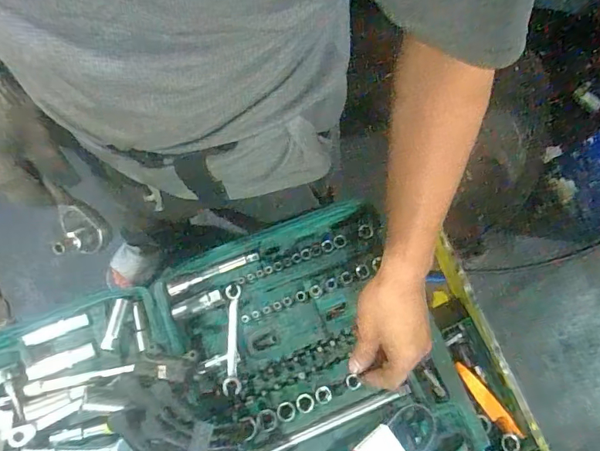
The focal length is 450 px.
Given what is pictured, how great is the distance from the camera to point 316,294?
1.995 feet

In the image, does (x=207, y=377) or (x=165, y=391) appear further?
(x=207, y=377)

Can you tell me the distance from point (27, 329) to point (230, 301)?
0.867 ft

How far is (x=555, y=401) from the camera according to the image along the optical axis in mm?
1442

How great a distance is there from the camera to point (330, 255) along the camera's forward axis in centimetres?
62.4

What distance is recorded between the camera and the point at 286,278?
0.61 m

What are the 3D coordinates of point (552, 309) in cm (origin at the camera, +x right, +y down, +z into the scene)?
(85.9, 28.2, 151.4)

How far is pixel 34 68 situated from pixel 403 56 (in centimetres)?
29.8

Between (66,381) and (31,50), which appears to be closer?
(31,50)

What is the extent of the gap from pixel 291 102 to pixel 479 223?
3.800 ft

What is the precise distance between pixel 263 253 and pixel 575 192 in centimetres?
108.7

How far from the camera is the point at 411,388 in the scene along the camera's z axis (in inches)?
22.71

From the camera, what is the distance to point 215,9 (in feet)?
0.85

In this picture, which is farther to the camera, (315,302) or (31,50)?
(315,302)

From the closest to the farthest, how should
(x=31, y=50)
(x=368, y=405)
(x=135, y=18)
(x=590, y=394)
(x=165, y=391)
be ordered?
(x=135, y=18)
(x=31, y=50)
(x=165, y=391)
(x=368, y=405)
(x=590, y=394)

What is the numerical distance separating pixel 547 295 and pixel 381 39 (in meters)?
1.44

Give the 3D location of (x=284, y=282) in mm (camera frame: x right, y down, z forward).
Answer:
(-19, 76, 613)

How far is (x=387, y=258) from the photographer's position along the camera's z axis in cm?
47.1

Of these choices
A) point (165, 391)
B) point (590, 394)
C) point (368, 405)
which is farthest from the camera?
point (590, 394)

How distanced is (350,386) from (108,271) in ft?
3.44

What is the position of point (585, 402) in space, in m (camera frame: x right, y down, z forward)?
(0.894, 0.551, 1.399)

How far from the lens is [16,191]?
18.02 inches

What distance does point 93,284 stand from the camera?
4.589 feet
